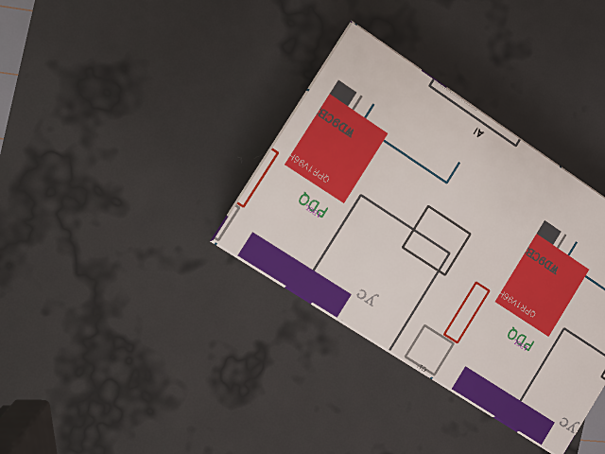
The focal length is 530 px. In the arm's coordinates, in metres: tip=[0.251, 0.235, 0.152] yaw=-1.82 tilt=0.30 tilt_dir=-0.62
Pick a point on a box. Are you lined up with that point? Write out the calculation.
Box: pixel (434, 238)
Where the gripper would land: (292, 320)
Offset right in the image ≈ 0.044 m
Offset up in the image ≈ 0.035 m
Image right, in the arm's axes = (cos(yaw), sin(yaw)) = (cos(-1.82), sin(-1.82)) = (-0.247, -0.969)
Image up, in the arm's axes = (-sin(yaw), cos(yaw)) = (0.969, -0.247)
Move = offset right · image right + offset up · image up = 0.044 · (-0.247, -0.969) + 0.035 · (0.969, -0.247) = (0.023, -0.051) m
New position = tip + move = (0.251, 0.235) + (0.023, -0.051) = (0.274, 0.184) m
Length of the move = √(0.023² + (-0.051)²) = 0.056 m
Lined up (within 0.02 m)? 0.056 ≥ 0.02, so no
